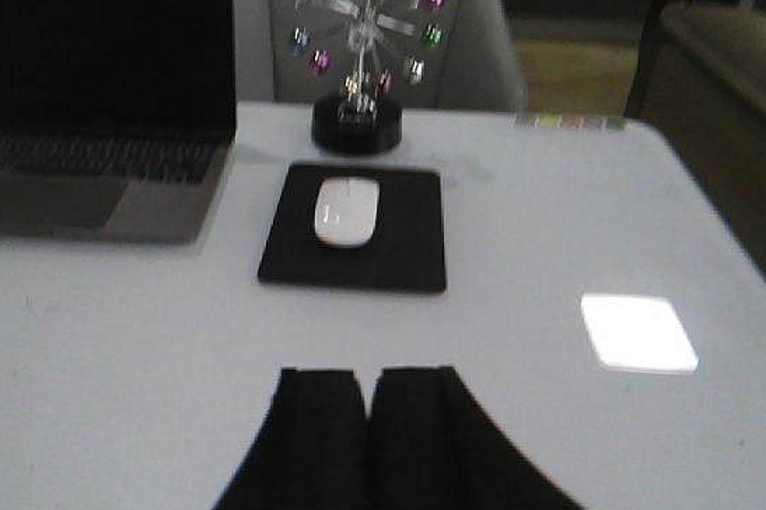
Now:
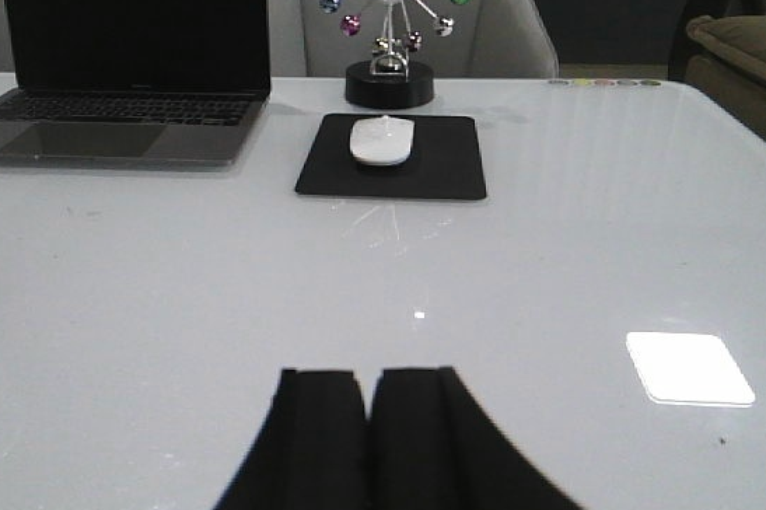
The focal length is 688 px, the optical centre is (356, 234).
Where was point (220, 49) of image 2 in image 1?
[183, 89]
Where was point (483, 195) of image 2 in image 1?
[443, 286]
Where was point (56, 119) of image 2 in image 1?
[12, 171]
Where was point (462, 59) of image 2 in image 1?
[432, 81]
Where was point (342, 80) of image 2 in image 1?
[310, 111]
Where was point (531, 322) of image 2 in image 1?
hidden
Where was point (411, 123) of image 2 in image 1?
[376, 188]
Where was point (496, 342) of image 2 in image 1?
hidden
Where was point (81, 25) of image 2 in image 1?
[36, 60]
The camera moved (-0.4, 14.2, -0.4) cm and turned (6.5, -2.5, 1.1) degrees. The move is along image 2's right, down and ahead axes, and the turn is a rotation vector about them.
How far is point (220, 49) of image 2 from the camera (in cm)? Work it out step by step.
In image 1: (183, 89)
Lens distortion: small
Corrected for the turn = (183, 89) rotated by (-6.5, 2.5, -1.1) degrees = (215, 173)
Disparity in y = 173 - 49 = 124 px
Pixels from centre = 173 - 234 = -61 px
Depth = (focal length · move down - pixels from centre · move ahead) / disparity = (688 · 14.2 - (-61) · (-0.4)) / 124 = (9769.6 - 24.4) / 124 = 9745.2 / 124 = 78.6 cm
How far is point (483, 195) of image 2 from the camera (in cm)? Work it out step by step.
In image 1: (443, 286)
Lens distortion: small
Corrected for the turn = (443, 286) rotated by (-6.5, 2.5, -1.1) degrees = (477, 364)
Disparity in y = 364 - 195 = 169 px
Pixels from centre = 364 - 234 = 130 px
Depth = (focal length · move down - pixels from centre · move ahead) / disparity = (688 · 14.2 - 130 · (-0.4)) / 169 = (9769.6 - (-52)) / 169 = 9821.6 / 169 = 58.1 cm
